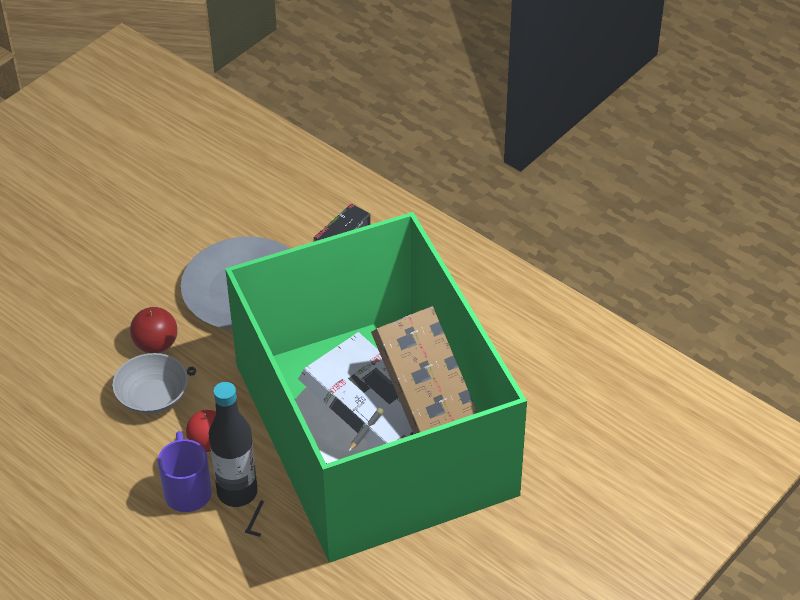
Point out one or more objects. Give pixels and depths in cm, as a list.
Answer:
- bowl (150, 383): 273.9 cm
- pencil (366, 428): 255.6 cm

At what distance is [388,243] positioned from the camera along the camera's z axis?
106.28 inches

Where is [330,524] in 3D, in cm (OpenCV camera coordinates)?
(-9.6, 31.0, 245.3)

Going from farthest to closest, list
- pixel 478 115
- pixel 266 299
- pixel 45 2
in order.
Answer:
pixel 478 115 → pixel 45 2 → pixel 266 299

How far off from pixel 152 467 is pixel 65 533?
0.539ft

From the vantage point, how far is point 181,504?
8.420 ft

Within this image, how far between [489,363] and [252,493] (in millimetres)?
397

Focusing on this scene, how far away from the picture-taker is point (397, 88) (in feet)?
14.441

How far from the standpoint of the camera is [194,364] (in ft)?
9.088

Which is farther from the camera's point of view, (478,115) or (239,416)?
(478,115)

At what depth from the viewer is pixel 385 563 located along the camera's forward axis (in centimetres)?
251.8

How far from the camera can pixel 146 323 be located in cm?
274.0

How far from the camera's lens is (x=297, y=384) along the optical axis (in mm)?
2737

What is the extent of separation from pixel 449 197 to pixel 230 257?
1299 mm

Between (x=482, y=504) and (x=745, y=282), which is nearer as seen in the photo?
(x=482, y=504)

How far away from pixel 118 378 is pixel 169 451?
0.200 m

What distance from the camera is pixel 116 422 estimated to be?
2.693m

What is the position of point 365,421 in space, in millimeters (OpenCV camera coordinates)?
(-50, 176, 2563)
